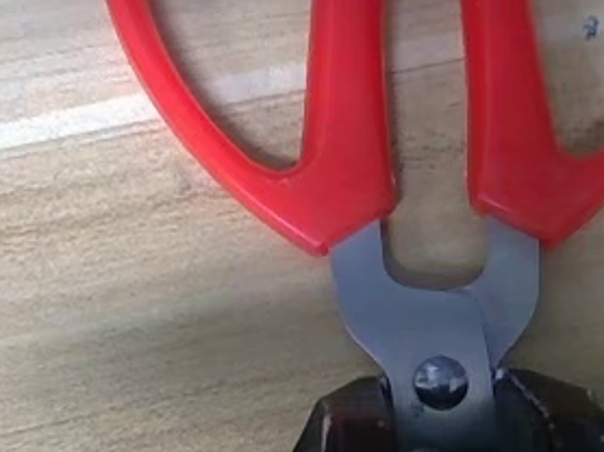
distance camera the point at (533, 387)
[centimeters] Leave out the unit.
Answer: 9
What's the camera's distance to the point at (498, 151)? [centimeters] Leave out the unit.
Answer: 11
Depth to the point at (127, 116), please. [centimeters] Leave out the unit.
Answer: 13
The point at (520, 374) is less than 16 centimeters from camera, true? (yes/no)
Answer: Yes
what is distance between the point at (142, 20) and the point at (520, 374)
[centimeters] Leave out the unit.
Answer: 7
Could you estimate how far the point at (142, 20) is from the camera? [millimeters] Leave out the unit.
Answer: 126
